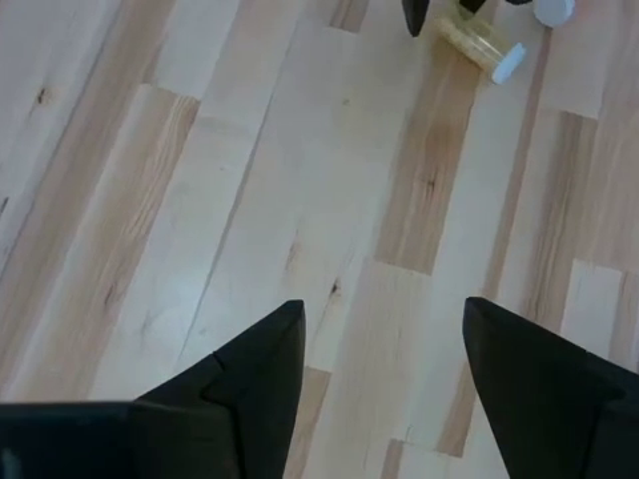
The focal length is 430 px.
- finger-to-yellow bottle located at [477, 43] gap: 26.6 centimetres
